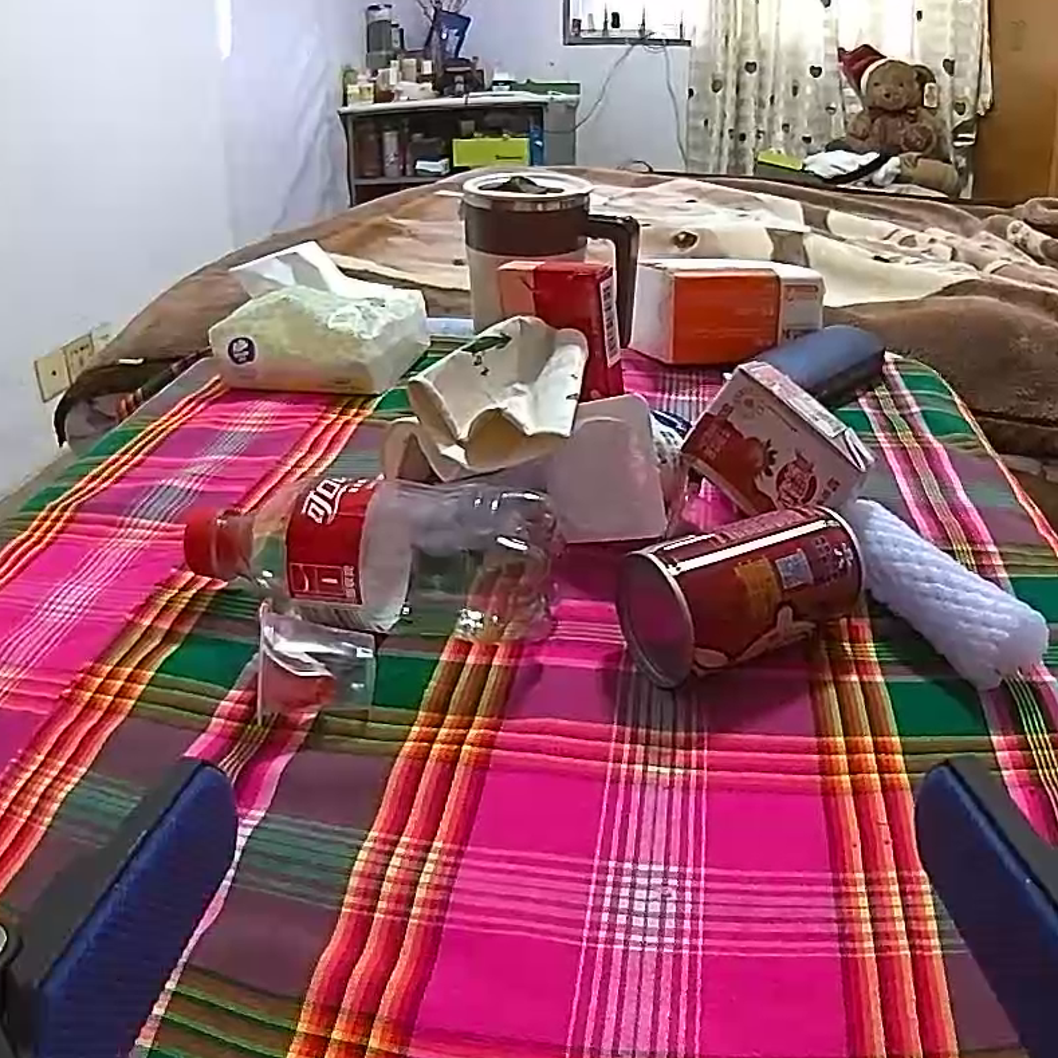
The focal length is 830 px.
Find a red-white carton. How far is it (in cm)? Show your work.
Position in the image: (778, 444)
Edges: (714, 401), (840, 509)
Apparent span = √((840 - 714)² + (509 - 401)²) = 166 px
Actual span ≈ 7.1 cm
Distance from the camera = focal length × actual span / apparent span = 830 × 7.1 / 166 = 35.5 cm
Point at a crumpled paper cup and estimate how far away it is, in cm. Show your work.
Position in the image: (503, 390)
Edges: (416, 420), (583, 370)
Apparent span = √((583 - 416)² + (420 - 370)²) = 174 px
Actual span ≈ 7.8 cm
Distance from the camera = focal length × actual span / apparent span = 830 × 7.8 / 174 = 37.2 cm
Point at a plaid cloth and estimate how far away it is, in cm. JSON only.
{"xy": [590, 873], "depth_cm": 22.2}
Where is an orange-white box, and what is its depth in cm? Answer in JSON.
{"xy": [731, 310], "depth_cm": 55.3}
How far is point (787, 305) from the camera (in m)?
0.566
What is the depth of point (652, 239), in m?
1.185
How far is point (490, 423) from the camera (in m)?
0.352
